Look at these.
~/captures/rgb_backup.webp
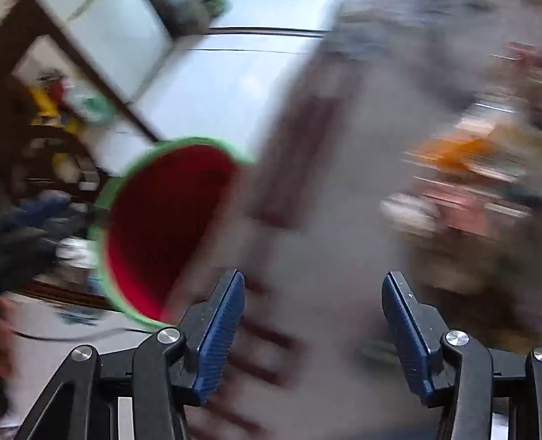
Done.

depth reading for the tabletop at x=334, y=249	8.3 in
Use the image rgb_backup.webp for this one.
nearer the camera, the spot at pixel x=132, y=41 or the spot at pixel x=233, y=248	the spot at pixel x=233, y=248
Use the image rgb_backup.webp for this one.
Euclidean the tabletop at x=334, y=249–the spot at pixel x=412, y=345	5.4 in
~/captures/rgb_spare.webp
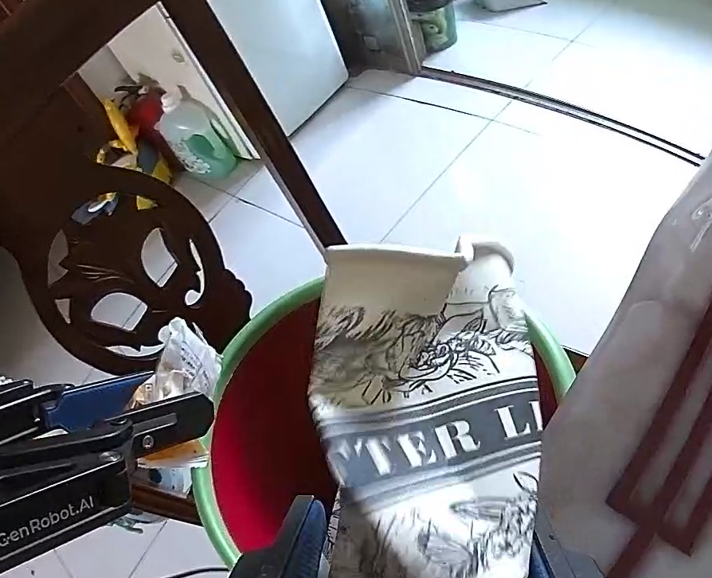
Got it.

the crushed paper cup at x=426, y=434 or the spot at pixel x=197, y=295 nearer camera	the crushed paper cup at x=426, y=434
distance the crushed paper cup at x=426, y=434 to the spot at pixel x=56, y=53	14.9 in
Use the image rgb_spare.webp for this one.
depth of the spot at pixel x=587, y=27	62.0 in
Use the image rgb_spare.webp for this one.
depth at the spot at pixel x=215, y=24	14.0 in
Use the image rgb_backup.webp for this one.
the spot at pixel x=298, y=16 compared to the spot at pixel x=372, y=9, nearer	the spot at pixel x=372, y=9
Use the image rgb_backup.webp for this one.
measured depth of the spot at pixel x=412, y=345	3.0 in
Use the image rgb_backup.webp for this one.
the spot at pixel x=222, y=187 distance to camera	18.3 in
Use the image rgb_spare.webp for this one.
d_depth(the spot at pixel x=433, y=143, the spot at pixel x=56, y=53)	43.3 in
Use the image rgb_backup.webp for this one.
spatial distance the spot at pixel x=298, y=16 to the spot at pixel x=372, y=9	54.5 in
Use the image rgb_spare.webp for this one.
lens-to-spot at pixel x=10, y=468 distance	4.3 in
